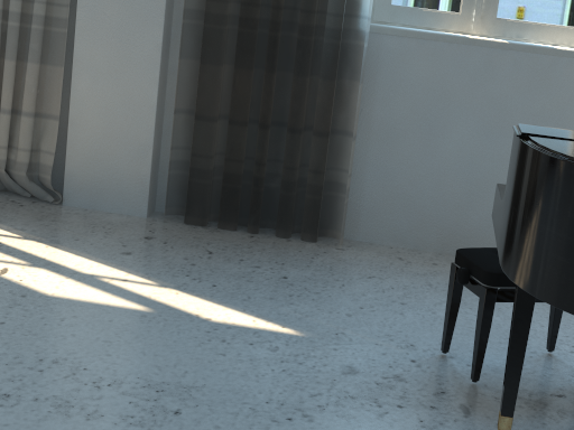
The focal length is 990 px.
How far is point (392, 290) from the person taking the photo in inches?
144

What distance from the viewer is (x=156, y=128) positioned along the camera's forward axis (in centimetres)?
419

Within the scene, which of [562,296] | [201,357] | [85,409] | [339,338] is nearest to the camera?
[562,296]

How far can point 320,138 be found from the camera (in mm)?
4045

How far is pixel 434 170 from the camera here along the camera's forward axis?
4134 millimetres

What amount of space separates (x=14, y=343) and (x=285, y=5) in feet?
6.16

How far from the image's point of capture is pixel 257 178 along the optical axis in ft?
13.5

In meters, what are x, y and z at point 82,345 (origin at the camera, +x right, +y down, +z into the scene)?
(-0.58, 0.37, 2.87)

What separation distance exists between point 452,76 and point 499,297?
1452mm

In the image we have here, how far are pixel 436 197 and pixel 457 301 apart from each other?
1185mm

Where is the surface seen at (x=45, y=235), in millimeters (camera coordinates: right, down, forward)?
(-919, 76, 3850)

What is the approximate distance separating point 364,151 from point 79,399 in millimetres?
1967

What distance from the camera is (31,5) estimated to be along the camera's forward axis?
13.8 ft

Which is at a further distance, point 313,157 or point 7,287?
point 313,157

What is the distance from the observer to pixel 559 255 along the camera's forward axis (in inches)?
76.2

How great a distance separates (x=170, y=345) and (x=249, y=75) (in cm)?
146

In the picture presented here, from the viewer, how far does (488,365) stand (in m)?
3.04

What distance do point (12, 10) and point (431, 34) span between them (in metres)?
1.74

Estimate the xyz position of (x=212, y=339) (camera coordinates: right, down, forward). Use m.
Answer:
(-0.22, 0.37, 3.01)

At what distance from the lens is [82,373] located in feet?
8.81

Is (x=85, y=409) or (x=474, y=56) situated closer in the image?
(x=85, y=409)

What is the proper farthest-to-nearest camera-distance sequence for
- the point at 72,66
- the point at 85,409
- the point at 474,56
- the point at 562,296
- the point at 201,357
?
the point at 72,66, the point at 474,56, the point at 201,357, the point at 85,409, the point at 562,296

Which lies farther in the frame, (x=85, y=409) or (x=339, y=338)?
(x=339, y=338)
